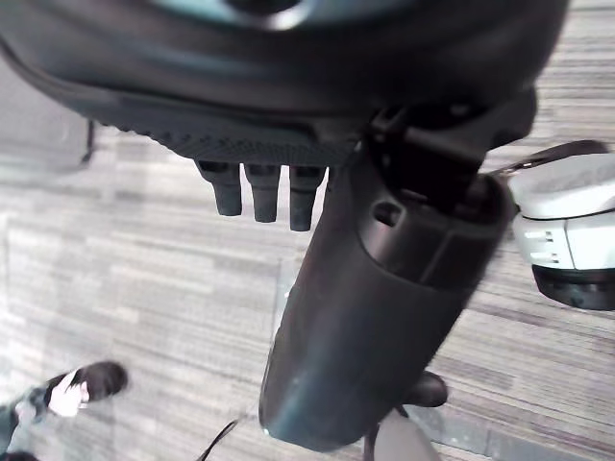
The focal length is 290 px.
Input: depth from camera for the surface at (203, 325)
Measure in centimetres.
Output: Depth: 78.4 centimetres.
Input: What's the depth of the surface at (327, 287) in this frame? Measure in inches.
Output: Close to 2.8 inches.
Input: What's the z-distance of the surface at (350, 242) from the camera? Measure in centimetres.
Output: 6.4 centimetres.
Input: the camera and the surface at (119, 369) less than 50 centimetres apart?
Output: no
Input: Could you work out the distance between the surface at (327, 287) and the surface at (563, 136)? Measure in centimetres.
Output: Just about 64.1 centimetres.
